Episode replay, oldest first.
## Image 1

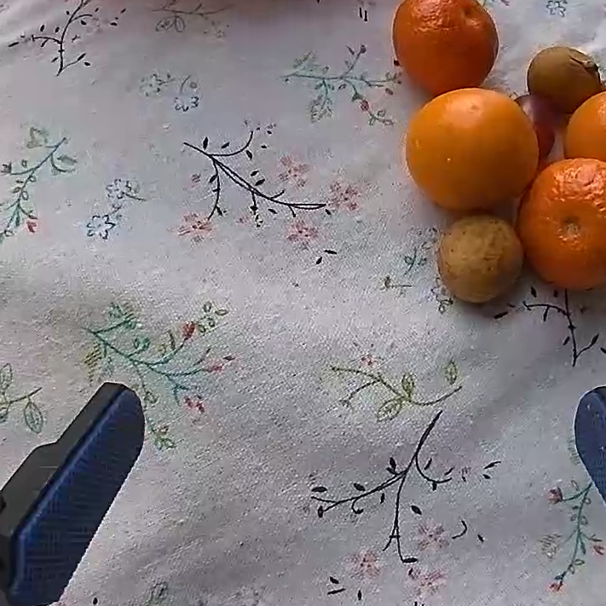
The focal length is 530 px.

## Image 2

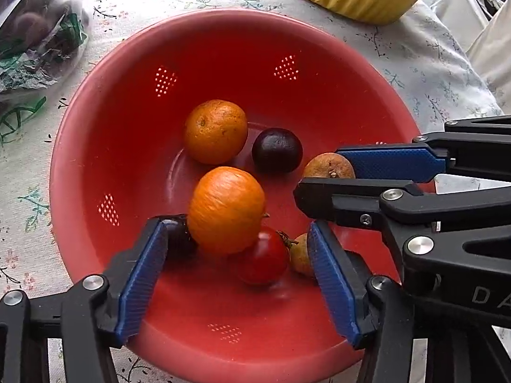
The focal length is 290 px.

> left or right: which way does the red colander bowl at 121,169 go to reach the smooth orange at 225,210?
Right
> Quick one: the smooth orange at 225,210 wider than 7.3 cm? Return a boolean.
False
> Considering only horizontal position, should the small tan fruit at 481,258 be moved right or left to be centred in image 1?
Left
